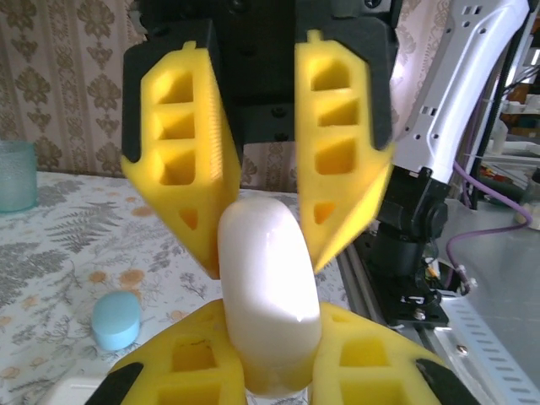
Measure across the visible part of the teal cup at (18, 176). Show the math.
Physical size ≈ 10.9 cm
Opposite edges: (18, 141), (18, 210)
Apparent size = 210 - 141 = 69 px
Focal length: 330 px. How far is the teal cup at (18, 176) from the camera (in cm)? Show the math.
Distance = focal length * physical size / apparent size = 330 * 10.9 / 69 = 52.1 cm
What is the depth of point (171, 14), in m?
0.11
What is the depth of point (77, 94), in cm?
65.5
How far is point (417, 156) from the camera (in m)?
0.36
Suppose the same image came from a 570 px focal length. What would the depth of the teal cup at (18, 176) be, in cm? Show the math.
Distance = focal length * physical size / apparent size = 570 * 10.9 / 69 = 90.0 cm
